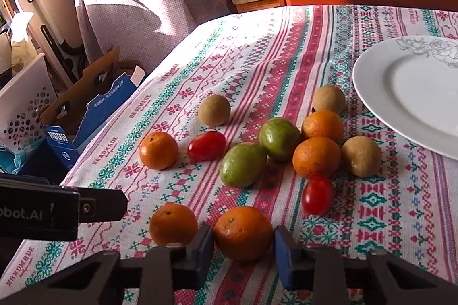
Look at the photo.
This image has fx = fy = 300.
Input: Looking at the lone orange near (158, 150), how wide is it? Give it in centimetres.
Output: around 3.2 centimetres
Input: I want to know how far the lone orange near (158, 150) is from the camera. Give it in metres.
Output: around 0.231 metres
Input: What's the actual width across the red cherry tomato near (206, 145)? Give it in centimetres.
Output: around 3.1 centimetres
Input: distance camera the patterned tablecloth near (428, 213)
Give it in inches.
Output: around 6.2 inches
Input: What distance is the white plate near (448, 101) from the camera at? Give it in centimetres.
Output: around 21.5 centimetres
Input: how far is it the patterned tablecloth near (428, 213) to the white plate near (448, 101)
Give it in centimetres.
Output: around 12.3 centimetres
